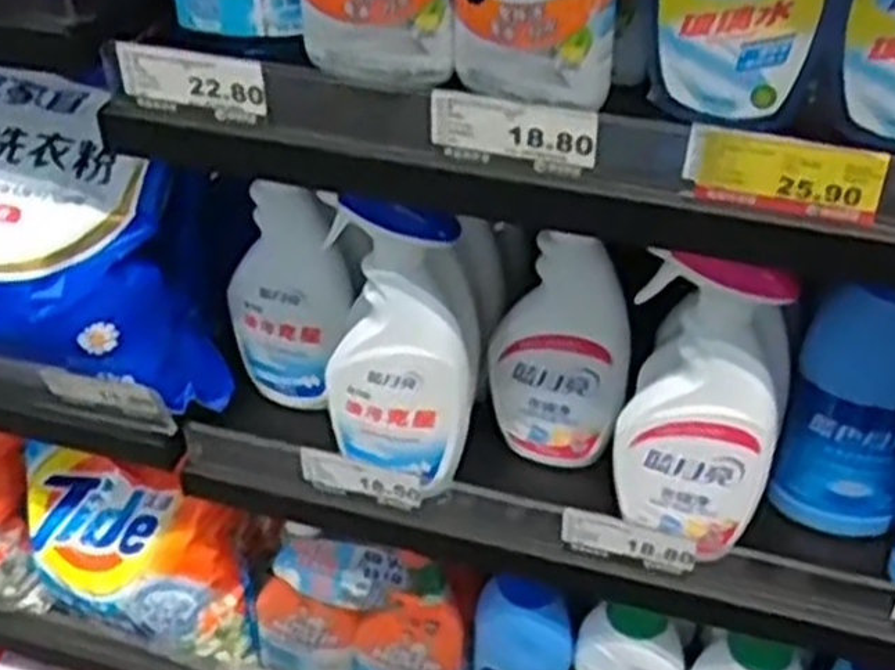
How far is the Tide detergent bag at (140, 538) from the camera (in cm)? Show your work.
Endpoints: (26, 445), (252, 655)
True span ≈ 28.2 cm
Span in the image = sqrt((252 - 26)^2 + (655 - 445)^2) = 309 px
Focal length ≈ 1110 px
Depth = focal length * true span / span in the image = 1110 * 28.2 / 309 = 101.3 cm
